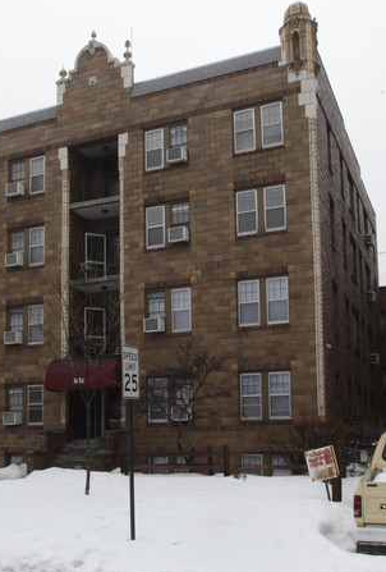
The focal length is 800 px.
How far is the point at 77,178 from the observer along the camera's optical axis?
100 ft

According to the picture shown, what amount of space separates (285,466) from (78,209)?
14369mm

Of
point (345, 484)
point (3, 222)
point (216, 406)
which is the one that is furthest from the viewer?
point (3, 222)

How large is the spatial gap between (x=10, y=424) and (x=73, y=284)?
222 inches

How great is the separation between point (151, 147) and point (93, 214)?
3.80 metres

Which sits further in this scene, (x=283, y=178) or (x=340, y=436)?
(x=283, y=178)

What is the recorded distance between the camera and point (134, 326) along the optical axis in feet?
89.9

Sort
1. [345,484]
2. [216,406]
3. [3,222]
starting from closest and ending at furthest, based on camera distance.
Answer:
[345,484]
[216,406]
[3,222]

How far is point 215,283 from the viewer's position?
26.5 m

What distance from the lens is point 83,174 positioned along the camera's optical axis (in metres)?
31.0

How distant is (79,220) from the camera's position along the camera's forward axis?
30.7 metres

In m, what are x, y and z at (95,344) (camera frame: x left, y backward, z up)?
(3.32, -26.96, -1.99)

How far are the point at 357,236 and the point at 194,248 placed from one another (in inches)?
432

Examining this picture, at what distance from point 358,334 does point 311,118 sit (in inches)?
439

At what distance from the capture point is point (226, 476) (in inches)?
829

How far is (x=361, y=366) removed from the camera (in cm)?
3344

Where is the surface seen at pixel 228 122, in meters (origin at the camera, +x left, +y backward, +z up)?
(-1.15, -27.14, 5.50)

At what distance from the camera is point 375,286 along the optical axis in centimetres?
4267

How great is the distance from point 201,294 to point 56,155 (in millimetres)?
8341

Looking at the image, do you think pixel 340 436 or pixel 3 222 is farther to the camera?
pixel 3 222

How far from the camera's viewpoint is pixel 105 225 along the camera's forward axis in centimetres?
3140

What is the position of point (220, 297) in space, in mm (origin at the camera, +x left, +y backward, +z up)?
(-876, -26347, -376)
